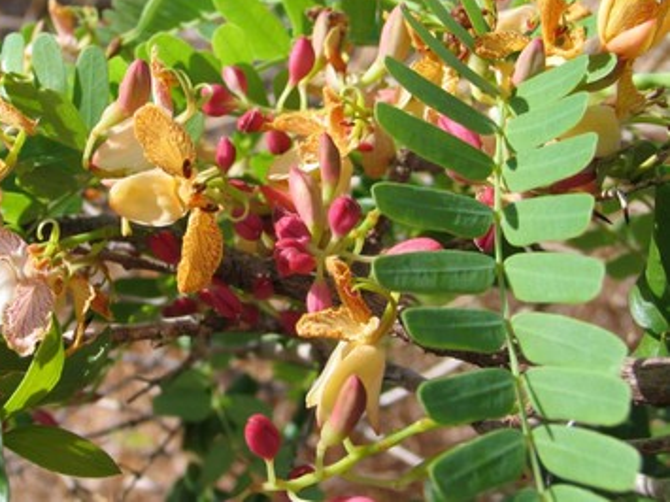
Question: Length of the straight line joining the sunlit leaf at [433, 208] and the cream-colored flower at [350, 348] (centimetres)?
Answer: 2.5

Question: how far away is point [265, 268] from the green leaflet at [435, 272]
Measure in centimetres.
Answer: 6.0

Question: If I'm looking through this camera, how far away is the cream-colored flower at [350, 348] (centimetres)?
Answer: 26.7

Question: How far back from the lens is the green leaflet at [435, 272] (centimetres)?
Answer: 25.3

